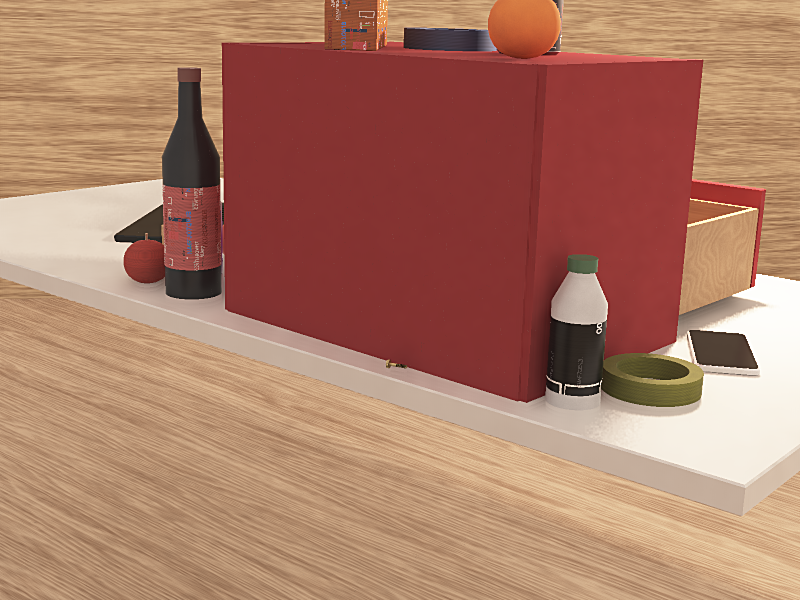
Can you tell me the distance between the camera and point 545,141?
105.9 centimetres

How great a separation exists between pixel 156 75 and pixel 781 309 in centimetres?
271.5

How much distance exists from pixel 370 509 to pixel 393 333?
46.02 inches

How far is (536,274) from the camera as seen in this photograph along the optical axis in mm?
1092

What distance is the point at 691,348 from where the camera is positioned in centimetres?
130.0

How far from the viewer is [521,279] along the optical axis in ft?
3.600

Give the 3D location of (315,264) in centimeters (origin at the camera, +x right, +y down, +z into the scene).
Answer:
(-9.9, -4.2, 129.7)

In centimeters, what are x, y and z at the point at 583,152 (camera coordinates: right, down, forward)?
(18.5, -14.9, 111.3)

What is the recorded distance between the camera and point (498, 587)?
202.8 centimetres

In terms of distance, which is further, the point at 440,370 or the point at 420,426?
the point at 420,426

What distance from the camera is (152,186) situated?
2.353 meters

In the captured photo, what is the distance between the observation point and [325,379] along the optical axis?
1253 mm

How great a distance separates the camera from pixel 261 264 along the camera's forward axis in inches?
53.67

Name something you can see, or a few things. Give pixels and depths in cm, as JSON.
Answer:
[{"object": "phone", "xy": [722, 352], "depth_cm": 128.4}]

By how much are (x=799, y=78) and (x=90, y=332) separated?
2718 mm

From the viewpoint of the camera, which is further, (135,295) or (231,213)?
(135,295)

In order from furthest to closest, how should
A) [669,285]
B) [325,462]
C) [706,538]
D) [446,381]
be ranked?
[325,462]
[706,538]
[669,285]
[446,381]

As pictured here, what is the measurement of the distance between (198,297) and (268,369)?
173.1cm
